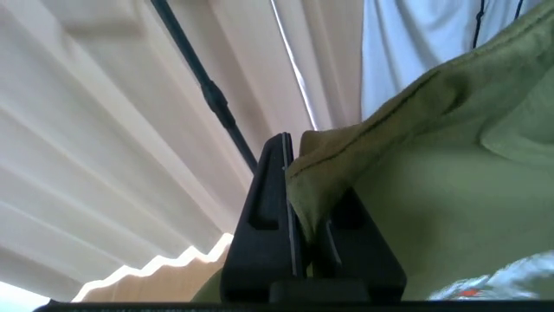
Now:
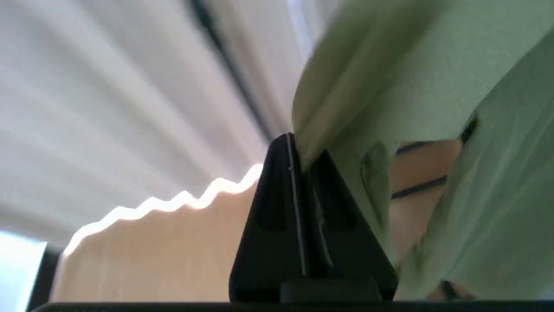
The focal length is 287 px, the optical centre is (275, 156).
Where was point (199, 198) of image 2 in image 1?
[207, 254]
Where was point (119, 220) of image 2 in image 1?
[128, 275]
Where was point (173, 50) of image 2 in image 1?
[190, 119]
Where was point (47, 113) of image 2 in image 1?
[73, 171]
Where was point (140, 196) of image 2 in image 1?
[151, 249]
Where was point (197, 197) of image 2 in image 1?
[206, 252]
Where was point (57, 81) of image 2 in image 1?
[86, 144]
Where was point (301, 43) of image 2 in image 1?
[306, 114]
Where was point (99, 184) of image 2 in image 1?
[113, 236]
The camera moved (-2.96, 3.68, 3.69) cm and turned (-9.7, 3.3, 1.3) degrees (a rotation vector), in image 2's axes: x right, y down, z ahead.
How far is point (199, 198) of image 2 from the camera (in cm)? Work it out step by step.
In image 1: (207, 254)
Lens distortion: small
With the camera's turn undone = (207, 254) rotated by (9.7, -3.3, -1.3) degrees = (194, 205)
Shift in y = 205 − 198 = 7 px, too small to triangulate
Depth by eye ≈ 137.2 cm
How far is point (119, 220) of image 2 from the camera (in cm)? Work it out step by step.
In image 1: (128, 275)
Lens distortion: small
With the camera's turn undone = (128, 275) rotated by (9.7, -3.3, -1.3) degrees = (117, 227)
Shift in y = 227 − 220 = 7 px, too small to triangulate
Depth by eye ≈ 147.0 cm
